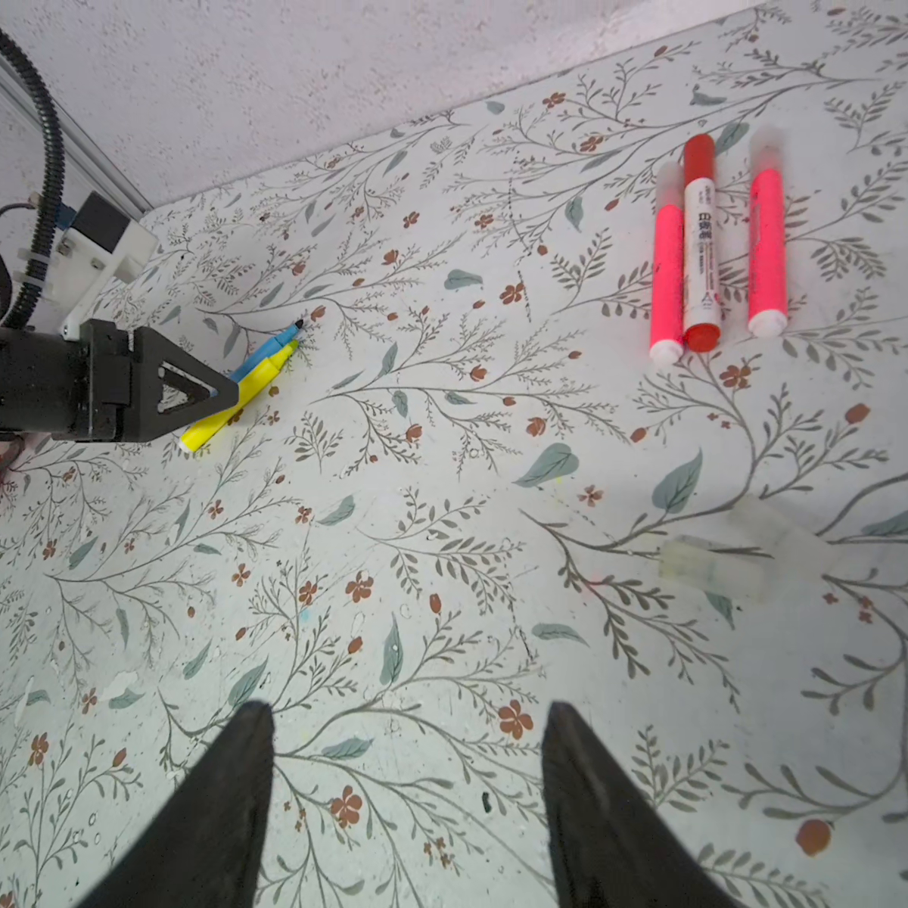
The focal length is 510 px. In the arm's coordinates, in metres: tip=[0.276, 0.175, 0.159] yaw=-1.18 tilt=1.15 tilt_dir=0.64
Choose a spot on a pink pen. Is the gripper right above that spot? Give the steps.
Pink pen: at (768, 200)
Spot straight below the gripper: (577, 779)
Offset right in the picture ≈ 0.151 m
Offset up in the picture ≈ 0.234 m
Picture right, in the arm's axes = (cos(yaw), sin(yaw)) = (cos(-1.18), sin(-1.18)) = (0.381, -0.925)
Picture up, in the arm's axes = (-sin(yaw), cos(yaw)) = (0.925, 0.381)
Move = offset right × picture right + offset up × picture up = 0.151 × (0.381, -0.925) + 0.234 × (0.925, 0.381) = (0.274, -0.051) m
Target = tip + move = (0.276, 0.175) + (0.274, -0.051) = (0.550, 0.124) m
Length of the move = √(0.274² + (-0.051)²) = 0.279 m
Lined up (within 0.02 m)? 0.279 ≥ 0.02, so no
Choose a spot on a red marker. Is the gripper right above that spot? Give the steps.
Red marker: at (702, 278)
Spot straight below the gripper: (577, 779)
Offset right in the picture ≈ 0.108 m
Offset up in the picture ≈ 0.198 m
Picture right, in the arm's axes = (cos(yaw), sin(yaw)) = (cos(-1.18), sin(-1.18)) = (0.381, -0.925)
Picture up, in the arm's axes = (-sin(yaw), cos(yaw)) = (0.925, 0.381)
Move = offset right × picture right + offset up × picture up = 0.108 × (0.381, -0.925) + 0.198 × (0.925, 0.381) = (0.224, -0.024) m
Target = tip + move = (0.276, 0.175) + (0.224, -0.024) = (0.500, 0.151) m
Length of the move = √(0.224² + (-0.024)²) = 0.225 m
Lined up (within 0.02 m)? 0.225 ≥ 0.02, so no
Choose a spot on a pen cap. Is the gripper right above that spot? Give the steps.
Pen cap: at (672, 175)
Spot straight below the gripper: (577, 779)
Offset right in the picture ≈ 0.120 m
Offset up in the picture ≈ 0.293 m
Picture right, in the arm's axes = (cos(yaw), sin(yaw)) = (cos(-1.18), sin(-1.18)) = (0.381, -0.925)
Picture up, in the arm's axes = (-sin(yaw), cos(yaw)) = (0.925, 0.381)
Move = offset right × picture right + offset up × picture up = 0.120 × (0.381, -0.925) + 0.293 × (0.925, 0.381) = (0.317, 0.001) m
Target = tip + move = (0.276, 0.175) + (0.317, 0.001) = (0.593, 0.176) m
Length of the move = √(0.317² + 0.001²) = 0.317 m
Lined up (within 0.02 m)? 0.317 ≥ 0.02, so no
